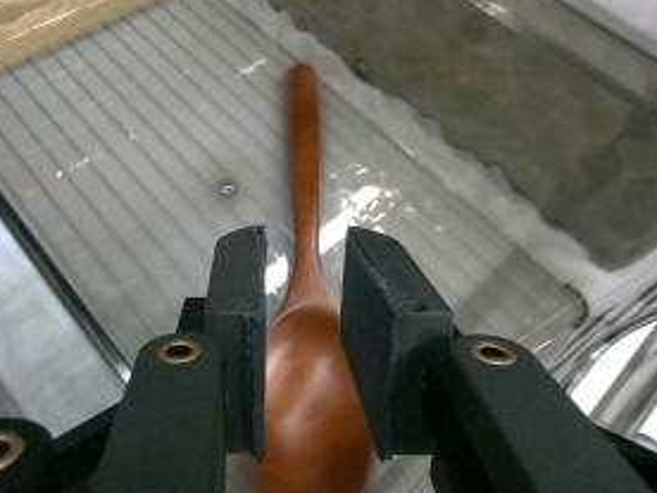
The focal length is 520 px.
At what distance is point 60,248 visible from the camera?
7.08 inches

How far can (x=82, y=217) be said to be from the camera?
18.7 centimetres

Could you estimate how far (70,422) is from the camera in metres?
0.154

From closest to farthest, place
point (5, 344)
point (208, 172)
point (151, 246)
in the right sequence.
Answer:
point (5, 344) → point (151, 246) → point (208, 172)

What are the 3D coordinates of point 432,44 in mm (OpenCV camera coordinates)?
(38, -76, 198)

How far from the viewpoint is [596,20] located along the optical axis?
0.306 m

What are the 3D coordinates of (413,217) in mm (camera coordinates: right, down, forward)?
(33, -12, 215)

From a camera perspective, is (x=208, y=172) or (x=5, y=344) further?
(x=208, y=172)

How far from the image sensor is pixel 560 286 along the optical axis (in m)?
0.211

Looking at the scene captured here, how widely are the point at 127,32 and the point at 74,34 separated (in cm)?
2.5

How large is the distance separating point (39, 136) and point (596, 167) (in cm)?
21.0

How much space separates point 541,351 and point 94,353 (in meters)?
0.157

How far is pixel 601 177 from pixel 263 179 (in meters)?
0.120

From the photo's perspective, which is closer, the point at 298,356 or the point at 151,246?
the point at 298,356

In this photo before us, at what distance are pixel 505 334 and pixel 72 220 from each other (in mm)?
166

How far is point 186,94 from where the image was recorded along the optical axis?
0.739 feet

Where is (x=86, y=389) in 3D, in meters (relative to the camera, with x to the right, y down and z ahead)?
(-0.078, 0.047, 0.159)

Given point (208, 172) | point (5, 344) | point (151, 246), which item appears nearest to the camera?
point (5, 344)

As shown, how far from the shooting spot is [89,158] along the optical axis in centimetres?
20.0

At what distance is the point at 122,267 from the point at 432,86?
0.458ft

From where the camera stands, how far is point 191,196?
0.201m

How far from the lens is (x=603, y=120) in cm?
17.1
